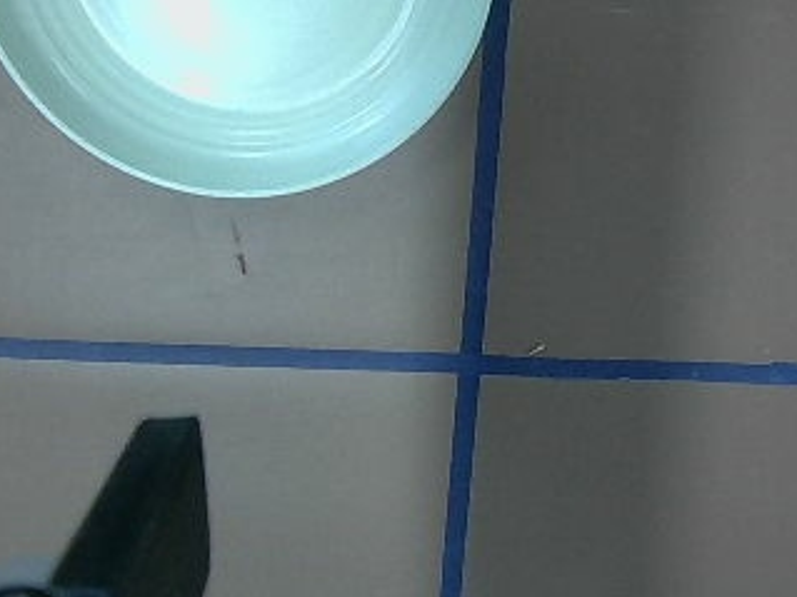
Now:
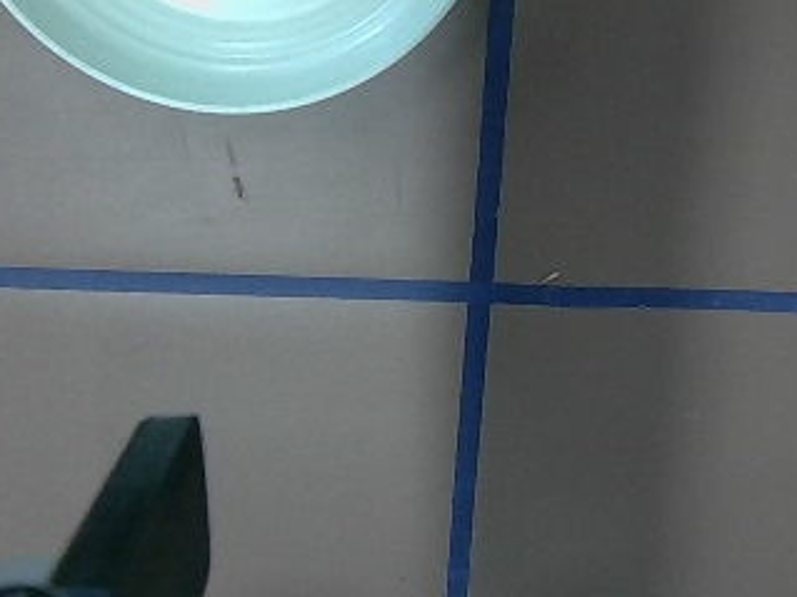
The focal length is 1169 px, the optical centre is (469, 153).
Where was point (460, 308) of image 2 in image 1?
[452, 378]
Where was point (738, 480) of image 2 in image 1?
[715, 544]
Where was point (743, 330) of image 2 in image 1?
[718, 401]
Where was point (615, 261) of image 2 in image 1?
[597, 335]
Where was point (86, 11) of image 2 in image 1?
[103, 102]
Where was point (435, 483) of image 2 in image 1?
[426, 546]
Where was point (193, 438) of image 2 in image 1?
on the gripper
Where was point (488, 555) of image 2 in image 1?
out of view
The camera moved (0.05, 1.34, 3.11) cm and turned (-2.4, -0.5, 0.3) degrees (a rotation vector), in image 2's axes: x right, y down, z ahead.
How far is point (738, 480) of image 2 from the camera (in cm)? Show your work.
Match in image 1: (715, 544)
Lens distortion: small
Corrected for the turn = (715, 544) rotated by (2.4, 0.5, -0.3) degrees = (724, 490)
Shift in x = 724 - 738 = -14 px
Pixels from centre = 724 - 469 = 255 px
Depth = (focal length * move right - pixels from centre * move ahead) / shift = (1169 * 0.05 - 255 * 3.11) / (-14) = (58.45 - 793.05) / (-14) = -734.6 / (-14) = 52.5 cm
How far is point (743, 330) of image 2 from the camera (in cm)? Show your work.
Match in image 1: (718, 401)
Lens distortion: small
Corrected for the turn = (718, 401) rotated by (2.4, 0.5, -0.3) degrees = (728, 349)
Shift in y = 349 - 330 = 19 px
Pixels from centre = 349 - 153 = 196 px
Depth = (focal length * move down - pixels from centre * move ahead) / shift = (1169 * 1.34 - 196 * 3.11) / 19 = (1566.46 - 609.56) / 19 = 956.9 / 19 = 50.4 cm
